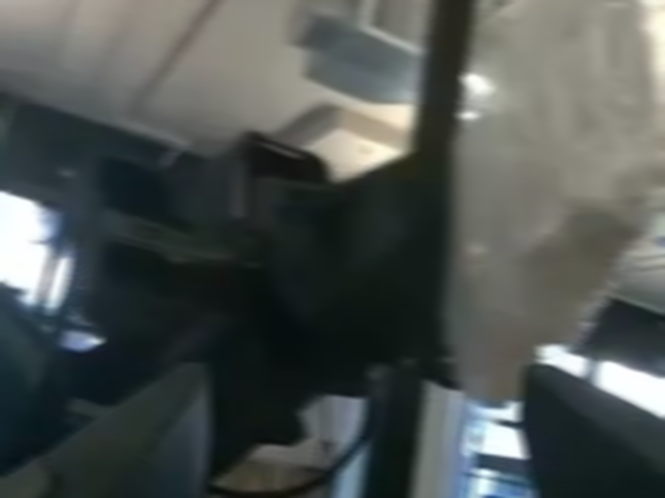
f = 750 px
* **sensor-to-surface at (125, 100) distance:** 456 cm
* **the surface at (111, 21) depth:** 380 cm
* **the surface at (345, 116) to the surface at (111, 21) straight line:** 135 cm
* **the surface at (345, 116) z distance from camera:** 428 cm
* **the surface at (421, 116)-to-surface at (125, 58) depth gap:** 342 cm
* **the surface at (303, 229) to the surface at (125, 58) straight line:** 417 cm
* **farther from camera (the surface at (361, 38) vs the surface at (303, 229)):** the surface at (361, 38)
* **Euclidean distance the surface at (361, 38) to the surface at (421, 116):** 236 cm
